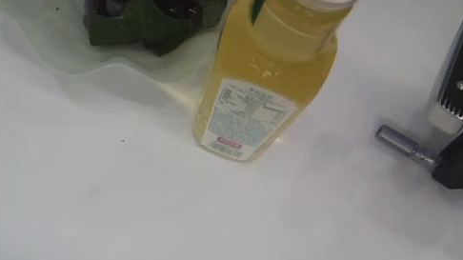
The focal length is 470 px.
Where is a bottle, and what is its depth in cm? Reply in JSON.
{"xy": [277, 39], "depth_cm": 21.3}
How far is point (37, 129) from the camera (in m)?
0.336
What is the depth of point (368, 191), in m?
0.376
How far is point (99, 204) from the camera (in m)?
0.334
